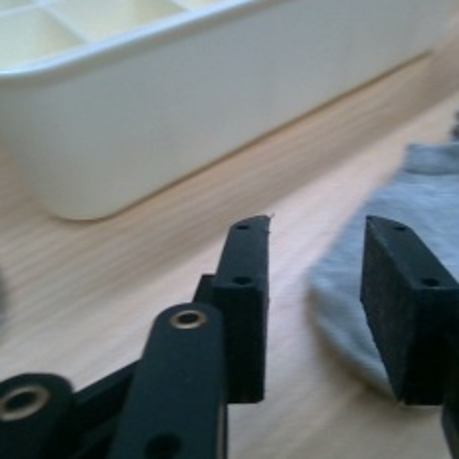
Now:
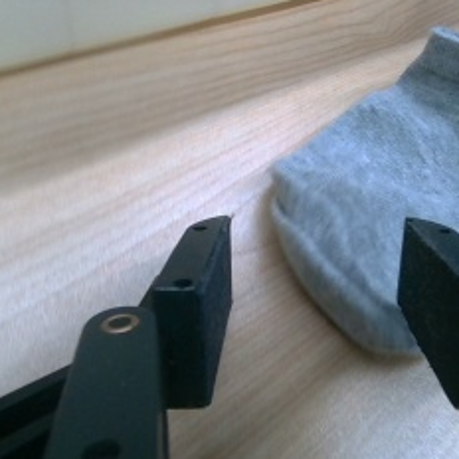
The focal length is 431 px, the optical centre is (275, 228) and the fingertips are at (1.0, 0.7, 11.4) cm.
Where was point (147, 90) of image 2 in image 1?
[230, 194]
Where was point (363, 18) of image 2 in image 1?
[379, 103]
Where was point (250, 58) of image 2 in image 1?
[298, 155]
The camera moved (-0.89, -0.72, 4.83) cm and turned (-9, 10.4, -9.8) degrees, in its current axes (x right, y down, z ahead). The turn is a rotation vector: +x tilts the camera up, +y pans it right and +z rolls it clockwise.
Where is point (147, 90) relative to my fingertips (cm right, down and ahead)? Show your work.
Same point in image 1: (230, 194)
Lens distortion: small, but the point shifts too little to triangulate reliably
Depth by eye ≈ 14.6 cm
Right of the camera = (x − centre x) × depth / focal length = (147 − 275) × 14.6 / 431 = -4.3 cm
Down from the camera = (y − centre y) × depth / focal length = (90 − 228) × 14.6 / 431 = -4.7 cm
Offset = (right, down, depth) − fingertips = (-4.3, -4.7, 14.6) − (1.0, 0.7, 11.4) = (-5.3, -5.4, 3.2) cm
Between the fingers? no
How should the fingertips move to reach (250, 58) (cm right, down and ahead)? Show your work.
Same point in image 1: (298, 155)
Lens distortion: small
With the camera's turn undone = (298, 155) rotated by (9, -10.4, 9.8) degrees = (238, 81)
Disparity in y = 81 − 58 = 23 px
Pixels from centre = 81 − 228 = -147 px
Depth = (focal length × move down − pixels from centre × move ahead) / disparity = (431 × (-0.72) − (-147) × 4.83) / 23 = (-310.32 − (-710.01)) / 23 = 399.69 / 23 = 17.4 cm
Right of the camera = (x − centre x) × depth / focal length = (250 − 275) × 17.4 / 431 = -1.0 cm
Down from the camera = (y − centre y) × depth / focal length = (58 − 228) × 17.4 / 431 = -6.9 cm
Offset = (right, down, depth) − fingertips = (-1.0, -6.9, 17.4) − (1.0, 0.7, 11.4) = (-2.0, -7.6, 6.0) cm
Between the fingers? no
